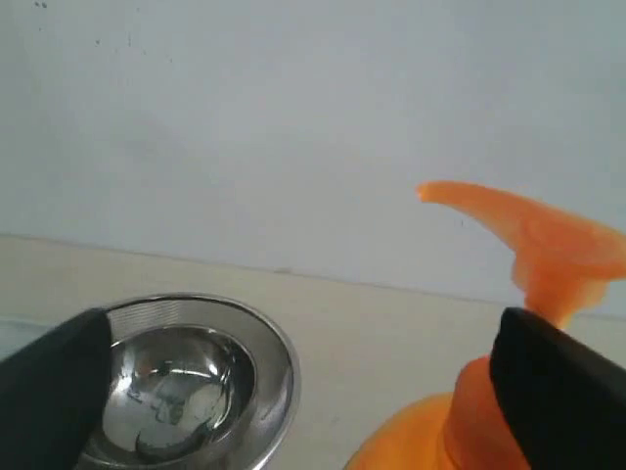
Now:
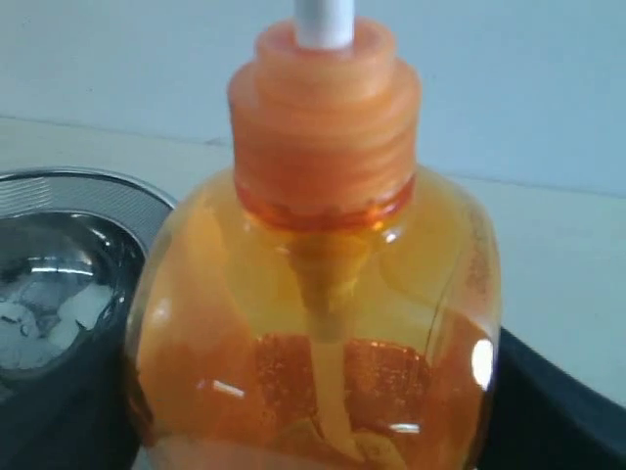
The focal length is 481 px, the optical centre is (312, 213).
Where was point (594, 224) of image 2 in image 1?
[602, 333]
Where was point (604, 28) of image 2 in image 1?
[586, 178]
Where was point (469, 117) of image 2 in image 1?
[486, 244]
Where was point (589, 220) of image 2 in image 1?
[598, 330]
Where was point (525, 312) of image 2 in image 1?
hidden
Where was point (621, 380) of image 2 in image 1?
out of view
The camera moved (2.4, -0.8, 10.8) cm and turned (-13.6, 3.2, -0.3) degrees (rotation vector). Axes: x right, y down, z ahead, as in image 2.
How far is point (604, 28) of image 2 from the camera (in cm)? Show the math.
Match in image 1: (586, 178)
Lens distortion: small
Corrected for the turn = (586, 178) rotated by (13.6, -3.2, 0.3) degrees = (563, 63)
Parallax in x = 563 - 604 = -41 px
Pixels from centre = 563 - 312 = 251 px
Depth = (focal length · move right - pixels from centre · move ahead) / parallax = (481 · 2.4 - 251 · 10.8) / (-41) = (1154.4 - 2710.8) / (-41) = -1556.4 / (-41) = 38.0 cm
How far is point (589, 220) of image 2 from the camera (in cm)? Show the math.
Match in image 1: (598, 330)
Lens distortion: small
Corrected for the turn = (598, 330) rotated by (13.6, -3.2, 0.3) degrees = (555, 213)
Parallax in x = 555 - 589 = -34 px
Pixels from centre = 555 - 312 = 243 px
Depth = (focal length · move right - pixels from centre · move ahead) / parallax = (481 · 2.4 - 243 · 10.8) / (-34) = (1154.4 - 2624.4) / (-34) = -1470 / (-34) = 43.2 cm
